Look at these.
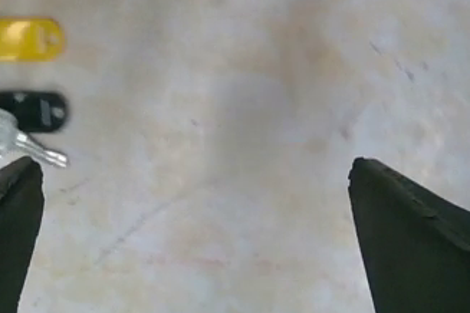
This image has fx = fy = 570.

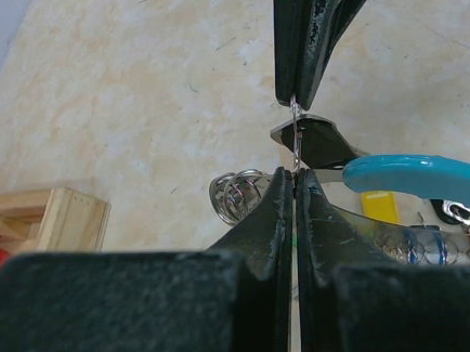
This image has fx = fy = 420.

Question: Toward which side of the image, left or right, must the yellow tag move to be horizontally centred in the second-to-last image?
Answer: right

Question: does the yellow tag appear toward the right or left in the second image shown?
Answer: right

